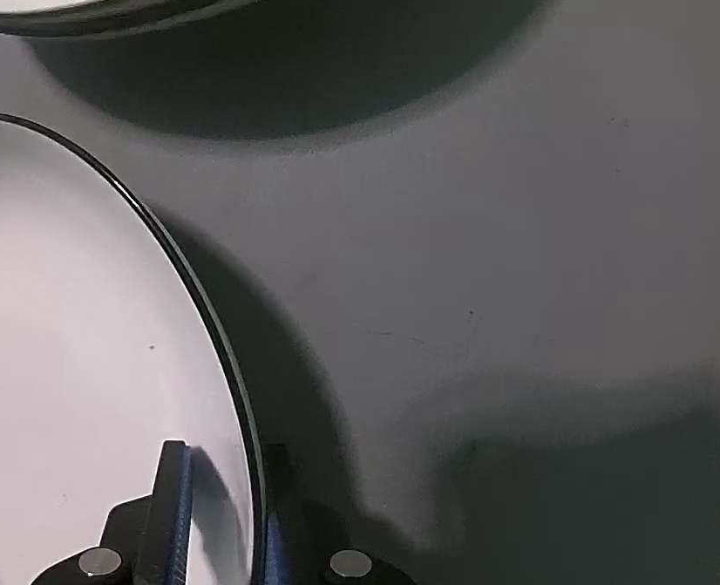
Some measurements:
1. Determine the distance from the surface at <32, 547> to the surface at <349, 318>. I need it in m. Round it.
0.11 meters
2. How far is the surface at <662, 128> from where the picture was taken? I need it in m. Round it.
0.11 meters
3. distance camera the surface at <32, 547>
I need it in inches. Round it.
5 inches
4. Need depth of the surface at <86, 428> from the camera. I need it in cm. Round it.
12 centimeters
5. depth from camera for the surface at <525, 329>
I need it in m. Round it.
0.12 meters
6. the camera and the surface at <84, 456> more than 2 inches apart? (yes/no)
yes
